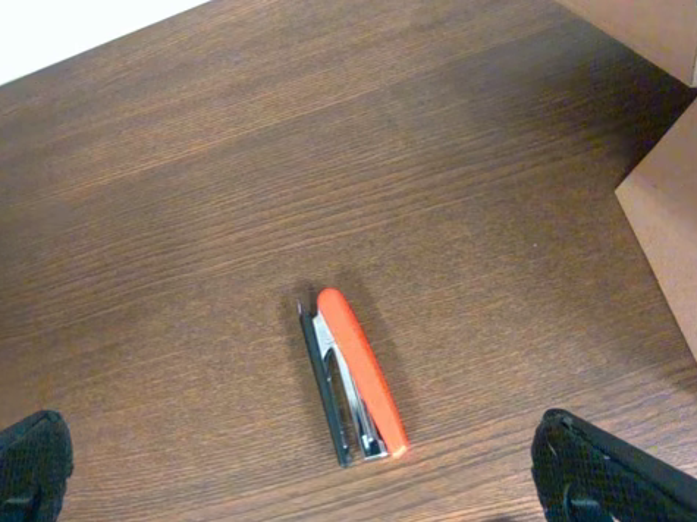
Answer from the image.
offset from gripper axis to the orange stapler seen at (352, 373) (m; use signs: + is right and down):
0.027, 0.103
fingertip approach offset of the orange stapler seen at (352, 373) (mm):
147
